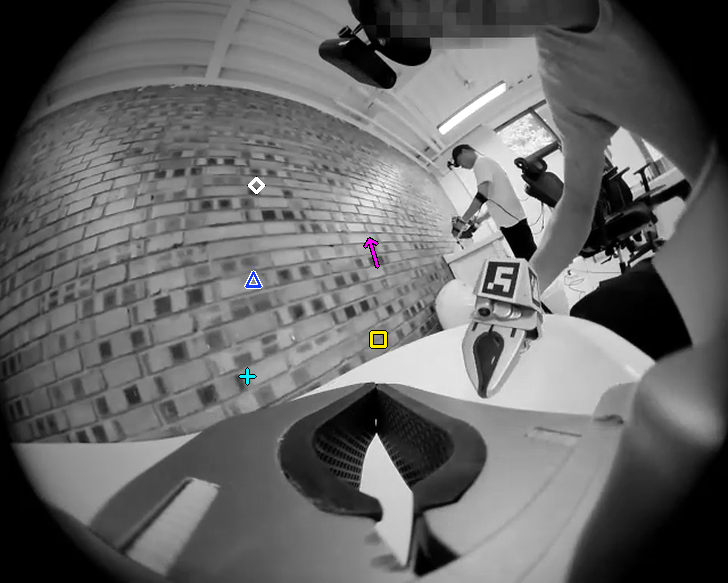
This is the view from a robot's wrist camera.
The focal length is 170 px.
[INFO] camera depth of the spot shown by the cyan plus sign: 14.4 inches.
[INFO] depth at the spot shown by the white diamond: 21.1 inches.
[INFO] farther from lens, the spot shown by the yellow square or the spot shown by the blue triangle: The spot shown by the yellow square.
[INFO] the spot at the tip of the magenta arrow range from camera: 32.9 inches.
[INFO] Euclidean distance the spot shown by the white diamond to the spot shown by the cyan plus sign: 26.2 inches.
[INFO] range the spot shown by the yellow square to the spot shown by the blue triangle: 19.4 inches.
